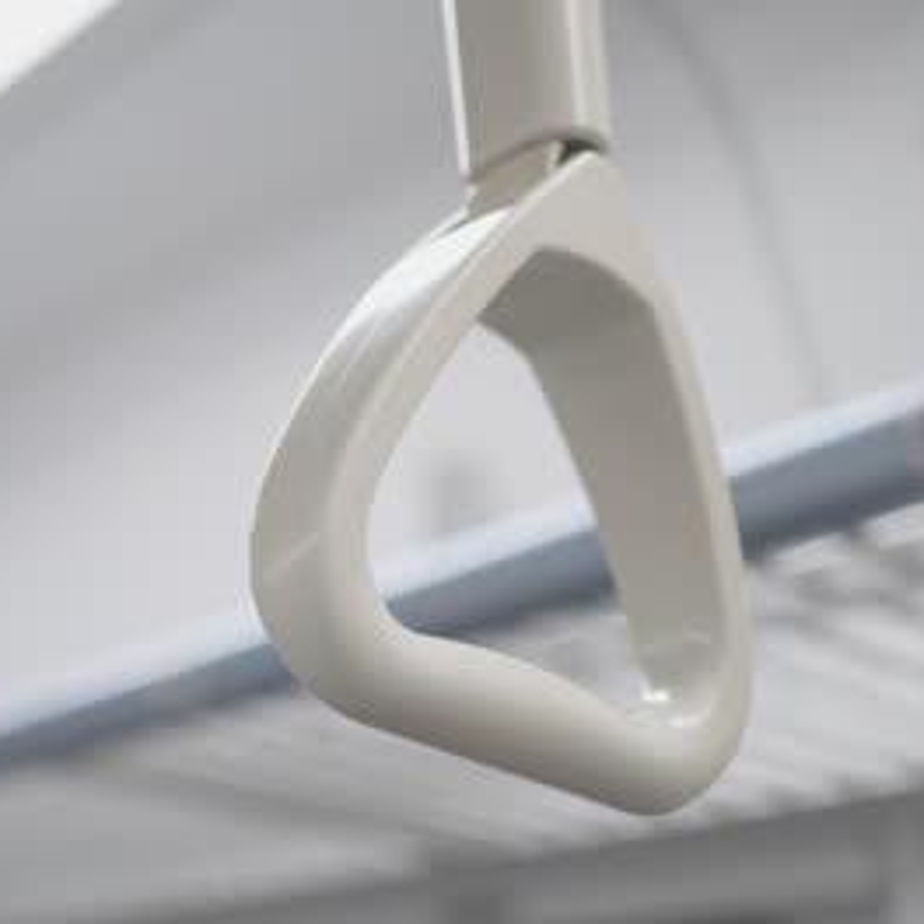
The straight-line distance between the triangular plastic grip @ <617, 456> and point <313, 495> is 0.102m.
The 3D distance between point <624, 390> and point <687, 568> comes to 0.044m.
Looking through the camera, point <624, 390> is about 0.571m away.
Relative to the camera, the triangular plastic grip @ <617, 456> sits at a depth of 0.575m.
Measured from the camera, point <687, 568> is 0.565m away.
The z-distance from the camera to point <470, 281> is 0.529m.
